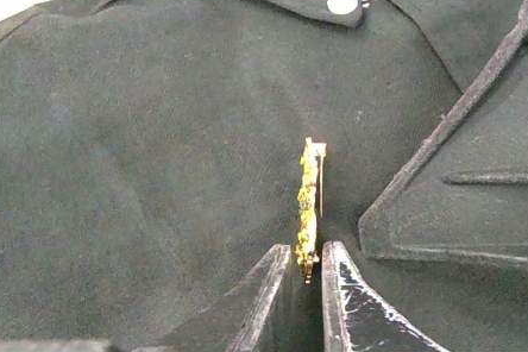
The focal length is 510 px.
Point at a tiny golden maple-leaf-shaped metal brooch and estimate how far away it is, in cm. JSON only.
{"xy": [314, 154], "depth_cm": 16.0}
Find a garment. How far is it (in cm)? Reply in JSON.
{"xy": [66, 199], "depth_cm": 15.4}
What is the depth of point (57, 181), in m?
0.16
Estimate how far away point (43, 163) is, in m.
0.16
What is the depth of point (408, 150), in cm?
17.6
